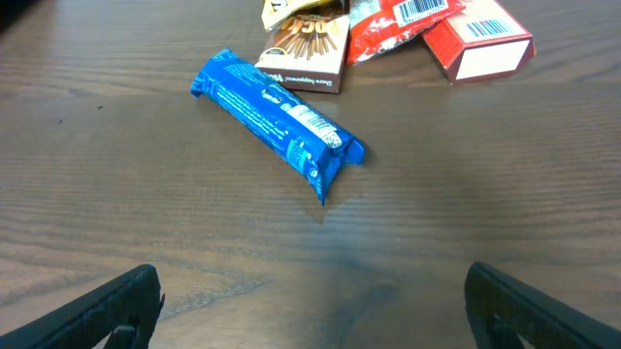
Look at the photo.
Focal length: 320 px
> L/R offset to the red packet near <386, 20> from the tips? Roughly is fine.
7 cm right
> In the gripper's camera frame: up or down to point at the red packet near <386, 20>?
up
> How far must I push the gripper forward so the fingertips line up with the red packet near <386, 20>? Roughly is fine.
~25 cm
